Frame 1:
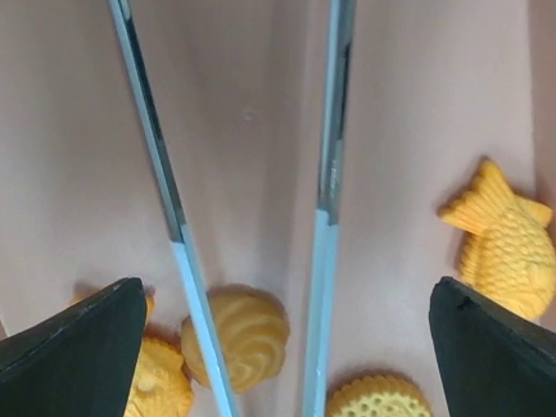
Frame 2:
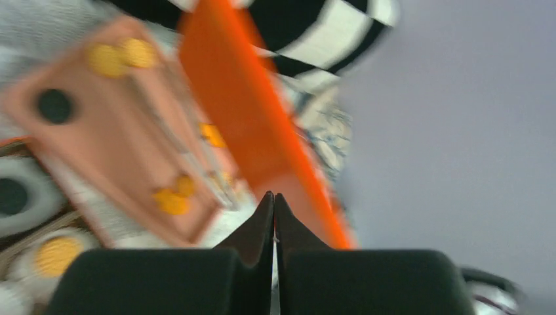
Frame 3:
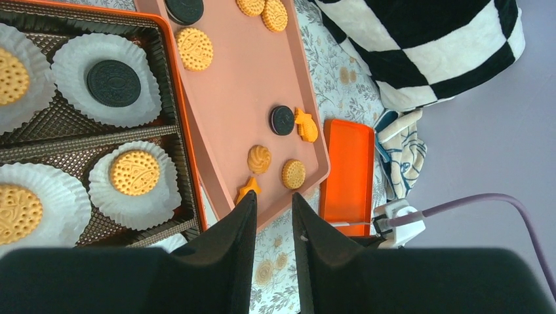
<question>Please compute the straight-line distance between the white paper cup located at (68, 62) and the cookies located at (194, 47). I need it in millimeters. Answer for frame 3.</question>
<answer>122 mm</answer>
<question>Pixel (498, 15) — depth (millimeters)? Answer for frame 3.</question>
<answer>480 mm</answer>
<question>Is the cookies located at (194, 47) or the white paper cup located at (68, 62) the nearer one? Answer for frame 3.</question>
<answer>The white paper cup</answer>
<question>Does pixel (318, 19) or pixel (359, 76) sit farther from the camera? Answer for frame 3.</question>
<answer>Pixel (359, 76)</answer>
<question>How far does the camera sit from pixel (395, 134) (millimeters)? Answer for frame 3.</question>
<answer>735 mm</answer>
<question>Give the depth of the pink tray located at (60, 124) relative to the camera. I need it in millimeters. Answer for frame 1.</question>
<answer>185 mm</answer>
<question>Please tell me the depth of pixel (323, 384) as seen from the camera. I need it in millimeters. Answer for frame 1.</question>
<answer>216 mm</answer>
